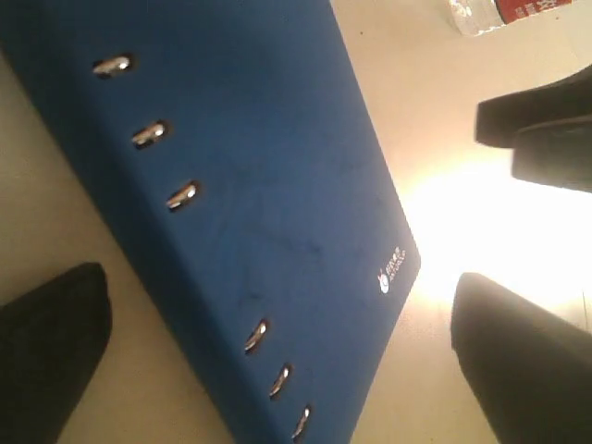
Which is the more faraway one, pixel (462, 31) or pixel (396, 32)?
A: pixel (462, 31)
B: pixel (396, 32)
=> A: pixel (462, 31)
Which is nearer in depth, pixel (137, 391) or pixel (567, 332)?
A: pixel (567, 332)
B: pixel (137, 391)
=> A: pixel (567, 332)
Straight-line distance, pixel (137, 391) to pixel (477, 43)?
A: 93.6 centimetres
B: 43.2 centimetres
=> B: 43.2 centimetres
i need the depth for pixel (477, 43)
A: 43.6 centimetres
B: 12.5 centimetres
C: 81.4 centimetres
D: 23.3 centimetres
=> A: 43.6 centimetres
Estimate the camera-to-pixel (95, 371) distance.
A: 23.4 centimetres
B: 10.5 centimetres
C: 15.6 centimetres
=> B: 10.5 centimetres
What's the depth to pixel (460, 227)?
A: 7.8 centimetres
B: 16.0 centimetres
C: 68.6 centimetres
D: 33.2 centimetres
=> D: 33.2 centimetres
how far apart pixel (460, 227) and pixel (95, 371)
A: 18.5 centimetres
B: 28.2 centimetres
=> B: 28.2 centimetres
